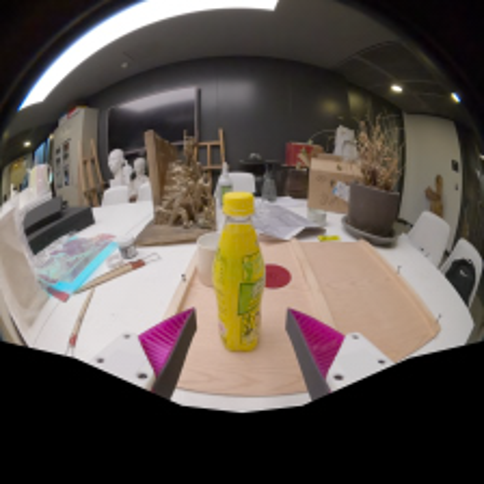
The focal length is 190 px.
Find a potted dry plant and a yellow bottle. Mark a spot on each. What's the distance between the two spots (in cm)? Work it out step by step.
Potted dry plant: at (374, 204), depth ~ 53.5 cm
Yellow bottle: at (238, 269), depth ~ 19.0 cm
Gap across the image ~ 49.6 cm
Depth gap = 53.5 - 19.0 = 34.5 cm
Total distance = sqrt(gap across the image**2 + depth gap**2) = sqrt(49.6**2 + 34.5**2) = 60.4 cm
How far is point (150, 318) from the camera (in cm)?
30.6
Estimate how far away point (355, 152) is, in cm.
189.6
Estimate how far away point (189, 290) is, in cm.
38.1
